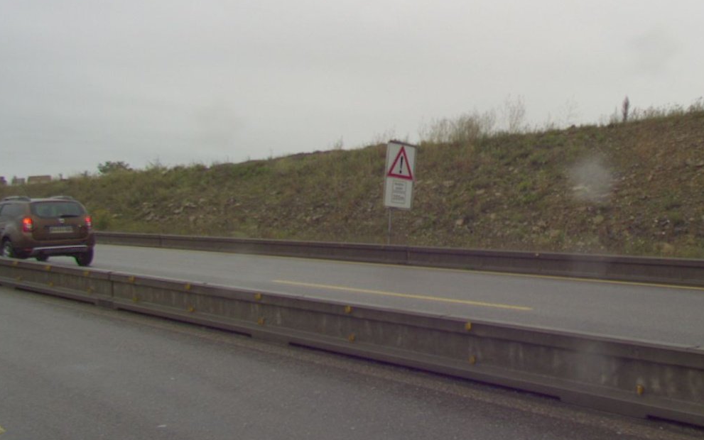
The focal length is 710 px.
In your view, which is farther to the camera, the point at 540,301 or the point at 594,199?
the point at 594,199

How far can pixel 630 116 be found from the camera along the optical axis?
1095 inches

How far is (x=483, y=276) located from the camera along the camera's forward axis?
46.1ft

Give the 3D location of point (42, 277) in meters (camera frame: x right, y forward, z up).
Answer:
(-5.04, 12.65, -0.90)

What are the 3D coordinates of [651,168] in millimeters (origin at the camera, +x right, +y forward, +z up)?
(10044, 22655, 1652)

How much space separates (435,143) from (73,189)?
33937mm

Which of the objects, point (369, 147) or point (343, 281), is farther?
point (369, 147)

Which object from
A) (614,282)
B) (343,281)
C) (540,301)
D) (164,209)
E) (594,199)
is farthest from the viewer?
(164,209)

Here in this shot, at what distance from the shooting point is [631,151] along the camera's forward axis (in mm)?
24649

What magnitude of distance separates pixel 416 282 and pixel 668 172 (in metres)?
12.8

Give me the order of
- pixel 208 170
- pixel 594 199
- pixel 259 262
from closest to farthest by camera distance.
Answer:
1. pixel 259 262
2. pixel 594 199
3. pixel 208 170

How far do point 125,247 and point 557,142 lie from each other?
17661 mm

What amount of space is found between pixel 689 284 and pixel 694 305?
2606 mm

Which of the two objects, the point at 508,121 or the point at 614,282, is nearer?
the point at 614,282

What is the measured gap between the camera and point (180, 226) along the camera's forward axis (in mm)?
35234

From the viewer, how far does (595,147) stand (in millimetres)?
26264

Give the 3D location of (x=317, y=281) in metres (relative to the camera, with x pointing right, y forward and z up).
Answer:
(-0.60, 13.79, -1.13)

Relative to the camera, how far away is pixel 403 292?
1185 cm

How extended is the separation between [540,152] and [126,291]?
67.5 feet

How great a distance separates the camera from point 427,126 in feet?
106

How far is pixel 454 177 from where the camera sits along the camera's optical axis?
1136 inches

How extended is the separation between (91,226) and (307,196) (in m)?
18.7

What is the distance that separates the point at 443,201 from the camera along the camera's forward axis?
1073 inches
